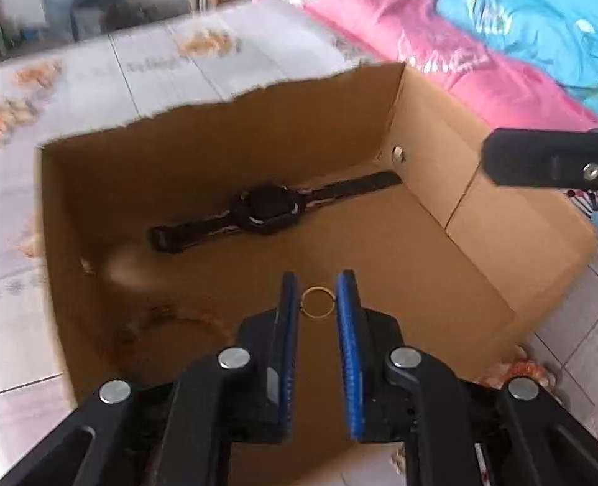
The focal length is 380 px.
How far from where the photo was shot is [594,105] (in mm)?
499

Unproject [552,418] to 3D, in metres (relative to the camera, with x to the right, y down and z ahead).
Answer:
(0.049, 0.037, 0.058)

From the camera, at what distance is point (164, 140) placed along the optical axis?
233mm

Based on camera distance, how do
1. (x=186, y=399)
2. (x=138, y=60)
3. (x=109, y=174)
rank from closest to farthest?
(x=186, y=399), (x=109, y=174), (x=138, y=60)

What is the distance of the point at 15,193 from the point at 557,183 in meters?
0.407

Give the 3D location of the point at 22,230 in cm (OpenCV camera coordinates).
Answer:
(-24.2, -0.2, 27.2)

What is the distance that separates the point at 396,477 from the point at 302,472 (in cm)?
6.0

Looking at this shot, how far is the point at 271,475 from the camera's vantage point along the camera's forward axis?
201mm

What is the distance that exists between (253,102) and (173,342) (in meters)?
0.172

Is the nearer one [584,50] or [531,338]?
[531,338]

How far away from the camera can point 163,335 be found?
24.4 centimetres

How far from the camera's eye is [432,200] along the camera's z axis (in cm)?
33.3

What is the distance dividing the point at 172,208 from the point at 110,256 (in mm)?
63

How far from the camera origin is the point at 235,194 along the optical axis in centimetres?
30.9

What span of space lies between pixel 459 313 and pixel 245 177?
202 mm

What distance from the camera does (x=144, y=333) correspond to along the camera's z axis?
242mm

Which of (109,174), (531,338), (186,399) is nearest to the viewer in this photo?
(186,399)

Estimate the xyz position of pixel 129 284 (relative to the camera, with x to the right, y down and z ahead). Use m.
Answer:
(-0.124, 0.033, 0.261)

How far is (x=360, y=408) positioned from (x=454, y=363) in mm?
213

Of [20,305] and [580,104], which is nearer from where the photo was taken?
[20,305]

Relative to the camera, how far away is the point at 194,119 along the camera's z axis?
0.763 feet

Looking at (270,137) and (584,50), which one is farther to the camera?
(584,50)

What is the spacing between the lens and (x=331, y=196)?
33.0 cm
